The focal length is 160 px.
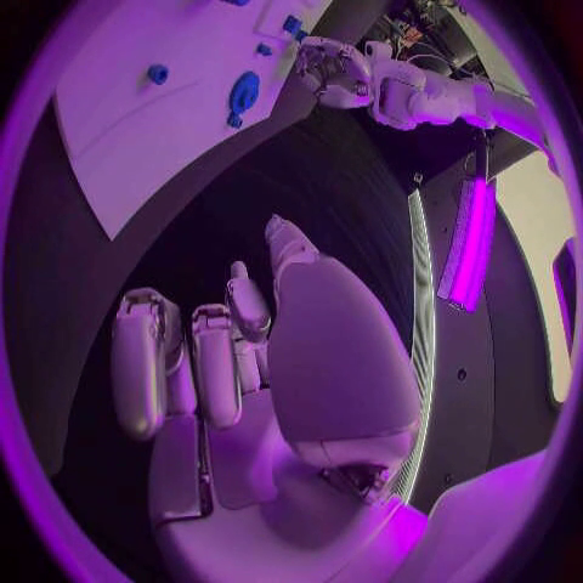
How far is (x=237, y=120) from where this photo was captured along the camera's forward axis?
0.21 m

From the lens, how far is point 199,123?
6.34 inches

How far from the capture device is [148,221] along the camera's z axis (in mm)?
196

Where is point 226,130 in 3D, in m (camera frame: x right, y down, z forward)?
(-0.108, -0.230, 0.228)

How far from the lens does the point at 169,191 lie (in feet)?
0.68

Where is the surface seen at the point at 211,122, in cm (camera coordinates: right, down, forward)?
(-11.2, -20.3, 18.1)

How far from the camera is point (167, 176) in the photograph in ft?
0.57

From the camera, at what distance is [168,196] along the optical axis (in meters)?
0.21

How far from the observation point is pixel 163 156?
0.468 feet

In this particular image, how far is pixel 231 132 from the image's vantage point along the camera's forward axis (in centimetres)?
24.7

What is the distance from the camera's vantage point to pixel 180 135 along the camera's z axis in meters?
0.15
